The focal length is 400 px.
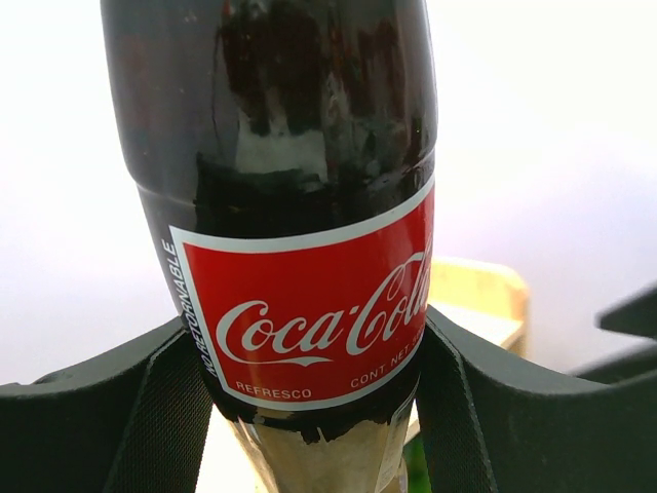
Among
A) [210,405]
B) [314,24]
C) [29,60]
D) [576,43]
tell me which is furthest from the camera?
[576,43]

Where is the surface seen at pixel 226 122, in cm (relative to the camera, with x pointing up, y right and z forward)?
(2.0, -1.6, 6.3)

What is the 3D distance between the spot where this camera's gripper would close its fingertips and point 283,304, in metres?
0.074

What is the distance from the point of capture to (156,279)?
49.4 centimetres

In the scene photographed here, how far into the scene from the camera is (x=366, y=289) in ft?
0.260

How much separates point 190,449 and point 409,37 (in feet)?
0.360

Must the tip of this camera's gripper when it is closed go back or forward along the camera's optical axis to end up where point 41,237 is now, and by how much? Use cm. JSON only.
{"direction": "forward", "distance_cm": 25.8}

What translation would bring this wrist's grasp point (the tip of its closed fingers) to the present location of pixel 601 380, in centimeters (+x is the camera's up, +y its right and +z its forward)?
(-5.9, 17.0, 9.1)

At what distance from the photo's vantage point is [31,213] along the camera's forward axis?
399 millimetres

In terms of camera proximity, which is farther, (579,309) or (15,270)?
(579,309)

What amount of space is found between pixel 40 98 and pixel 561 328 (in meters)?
0.707

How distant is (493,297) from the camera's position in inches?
17.45

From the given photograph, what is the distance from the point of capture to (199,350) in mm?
93

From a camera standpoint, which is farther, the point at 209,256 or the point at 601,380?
the point at 601,380

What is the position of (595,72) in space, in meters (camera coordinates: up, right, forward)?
(0.213, 0.316, 0.474)

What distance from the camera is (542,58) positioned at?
50.3 cm

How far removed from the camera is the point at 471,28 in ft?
1.800

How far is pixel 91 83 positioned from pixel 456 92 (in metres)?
0.472

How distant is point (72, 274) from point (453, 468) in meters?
0.461

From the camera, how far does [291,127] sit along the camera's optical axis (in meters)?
0.063

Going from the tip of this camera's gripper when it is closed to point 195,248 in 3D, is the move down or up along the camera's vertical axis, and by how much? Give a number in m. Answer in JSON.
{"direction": "up", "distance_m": 0.019}

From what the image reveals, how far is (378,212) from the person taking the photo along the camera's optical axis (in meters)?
0.074

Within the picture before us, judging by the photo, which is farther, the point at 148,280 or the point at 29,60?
the point at 148,280

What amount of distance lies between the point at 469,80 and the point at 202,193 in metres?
0.597

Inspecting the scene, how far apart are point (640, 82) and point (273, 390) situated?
0.553 m

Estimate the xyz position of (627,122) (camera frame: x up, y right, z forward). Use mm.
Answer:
(150, 345, 463)

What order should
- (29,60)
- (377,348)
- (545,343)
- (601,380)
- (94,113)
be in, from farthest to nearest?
(545,343) → (94,113) → (29,60) → (601,380) → (377,348)
